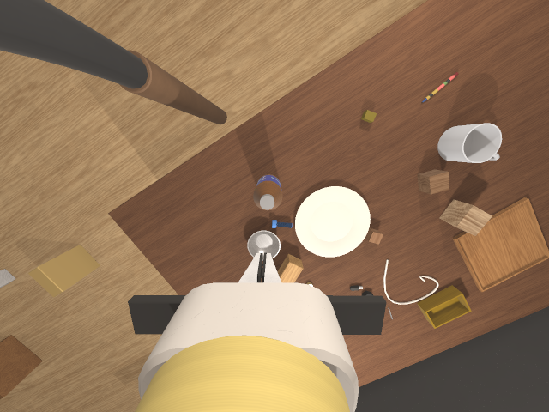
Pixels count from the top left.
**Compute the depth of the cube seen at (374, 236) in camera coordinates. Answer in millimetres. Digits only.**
615

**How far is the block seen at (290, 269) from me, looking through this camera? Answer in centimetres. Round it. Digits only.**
62

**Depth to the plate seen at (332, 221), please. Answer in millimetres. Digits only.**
631

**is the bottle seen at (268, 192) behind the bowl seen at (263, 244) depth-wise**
No

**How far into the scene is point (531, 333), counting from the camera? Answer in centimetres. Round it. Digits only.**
69

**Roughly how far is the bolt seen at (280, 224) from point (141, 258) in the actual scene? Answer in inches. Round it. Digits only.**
58

